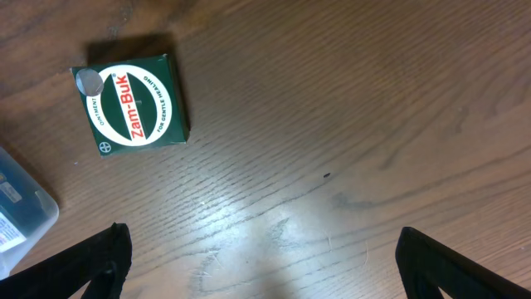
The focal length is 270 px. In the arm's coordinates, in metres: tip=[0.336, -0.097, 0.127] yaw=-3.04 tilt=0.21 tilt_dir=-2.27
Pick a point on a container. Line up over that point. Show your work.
Container: pixel (28, 207)
Going straight down, the gripper lands at: (239, 143)
Error right in the image ≈ -0.162 m
Error up in the image ≈ -0.041 m
Image right, in the arm's axes = (cos(yaw), sin(yaw)) = (cos(-3.04), sin(-3.04)) = (-0.995, -0.101)
Image up, in the arm's axes = (-sin(yaw), cos(yaw)) = (0.101, -0.995)
Move = error right × image right + error up × image up = -0.162 × (-0.995, -0.101) + (-0.041) × (0.101, -0.995) = (0.157, 0.057) m
New position = tip + move = (0.336, -0.097) + (0.157, 0.057) = (0.493, -0.040) m
Length of the move = √(0.157² + 0.057²) = 0.167 m
Lined up already (within 0.02 m)? 0.167 ≥ 0.02, so no
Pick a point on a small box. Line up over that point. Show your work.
Small box: pixel (135, 112)
Going straight down, the gripper lands at: (239, 143)
Error right in the image ≈ -0.071 m
Error up in the image ≈ 0.031 m
Image right, in the arm's axes = (cos(yaw), sin(yaw)) = (cos(-3.04), sin(-3.04)) = (-0.995, -0.101)
Image up, in the arm's axes = (-sin(yaw), cos(yaw)) = (0.101, -0.995)
Move = error right × image right + error up × image up = -0.071 × (-0.995, -0.101) + 0.031 × (0.101, -0.995) = (0.074, -0.024) m
New position = tip + move = (0.336, -0.097) + (0.074, -0.024) = (0.410, -0.121) m
Length of the move = √(0.074² + (-0.024)²) = 0.078 m
Lined up already (within 0.02 m)? 0.078 ≥ 0.02, so no
